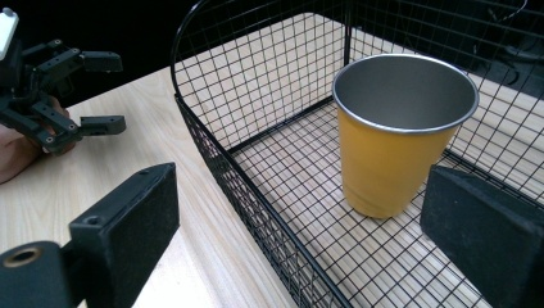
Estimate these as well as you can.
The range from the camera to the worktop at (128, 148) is 35.8 cm.
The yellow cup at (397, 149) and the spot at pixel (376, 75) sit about 7.8 cm from each other.
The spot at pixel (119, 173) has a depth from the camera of 32.9 cm.
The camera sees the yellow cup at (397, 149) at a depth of 16.2 cm.
